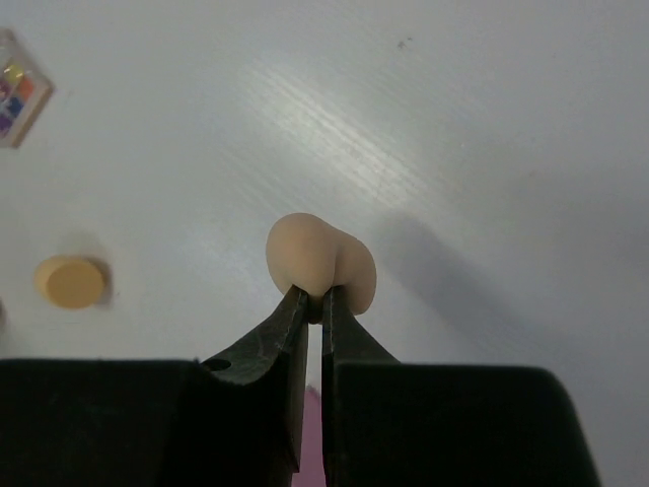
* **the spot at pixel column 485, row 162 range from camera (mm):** 225
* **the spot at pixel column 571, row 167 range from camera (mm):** 212
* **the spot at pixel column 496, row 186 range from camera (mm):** 225
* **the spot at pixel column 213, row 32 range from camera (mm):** 268
